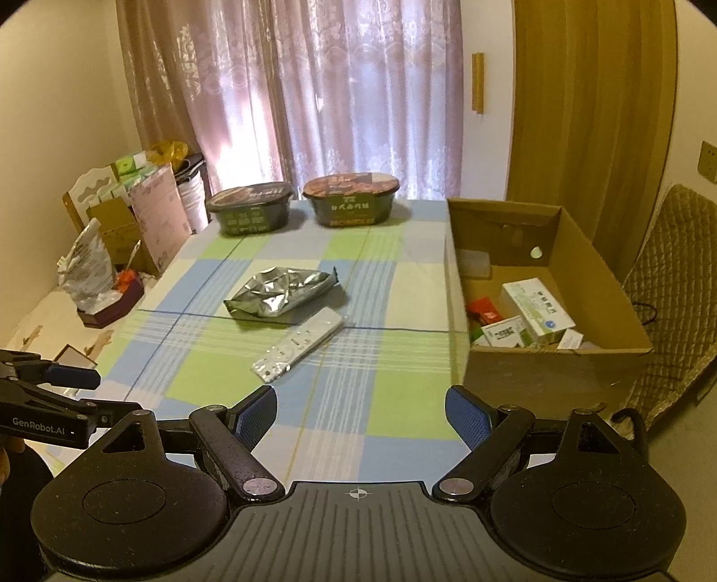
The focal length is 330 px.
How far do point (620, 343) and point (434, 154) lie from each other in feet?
4.487

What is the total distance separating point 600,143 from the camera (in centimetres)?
58.7

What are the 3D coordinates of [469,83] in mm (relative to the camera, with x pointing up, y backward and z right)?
(837, -978, 425)

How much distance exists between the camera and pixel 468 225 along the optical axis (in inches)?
20.91

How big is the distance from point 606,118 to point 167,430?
3.116 ft

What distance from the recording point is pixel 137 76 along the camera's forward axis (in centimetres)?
121.2

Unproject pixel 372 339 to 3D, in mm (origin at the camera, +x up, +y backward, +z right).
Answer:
(-42, -466, 24)

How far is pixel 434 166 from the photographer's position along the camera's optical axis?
4.841 ft

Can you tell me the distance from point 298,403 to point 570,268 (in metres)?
0.460

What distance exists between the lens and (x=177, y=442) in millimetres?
77

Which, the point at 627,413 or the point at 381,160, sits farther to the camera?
the point at 381,160

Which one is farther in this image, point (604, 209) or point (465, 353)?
point (604, 209)

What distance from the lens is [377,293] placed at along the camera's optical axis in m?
0.539

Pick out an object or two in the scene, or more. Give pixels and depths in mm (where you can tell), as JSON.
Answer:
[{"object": "quilted chair", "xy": [672, 286]}, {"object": "open cardboard box", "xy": [577, 251], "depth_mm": 429}, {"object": "crumpled silver foil bag", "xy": [279, 291], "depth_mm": 495}]

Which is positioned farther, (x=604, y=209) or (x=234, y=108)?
(x=234, y=108)

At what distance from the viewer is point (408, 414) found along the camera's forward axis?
14.59 inches

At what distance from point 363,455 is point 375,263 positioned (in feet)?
1.184

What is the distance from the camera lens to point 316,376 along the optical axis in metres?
0.425
